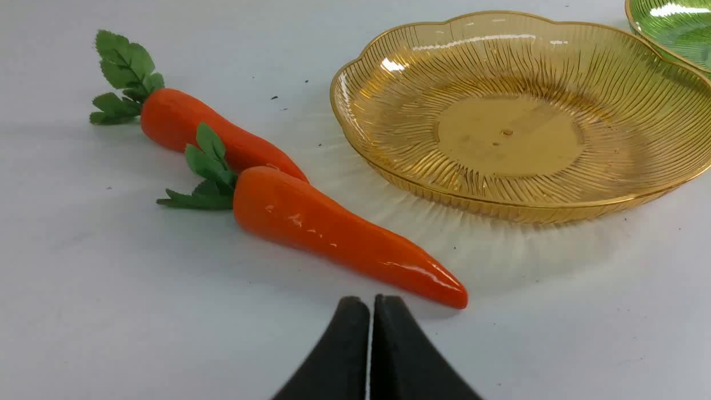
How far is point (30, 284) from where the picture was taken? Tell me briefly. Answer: 11.3 inches or so.
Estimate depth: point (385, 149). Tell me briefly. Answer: It's 14.0 inches away.
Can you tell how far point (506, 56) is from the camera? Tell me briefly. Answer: Its depth is about 16.7 inches.
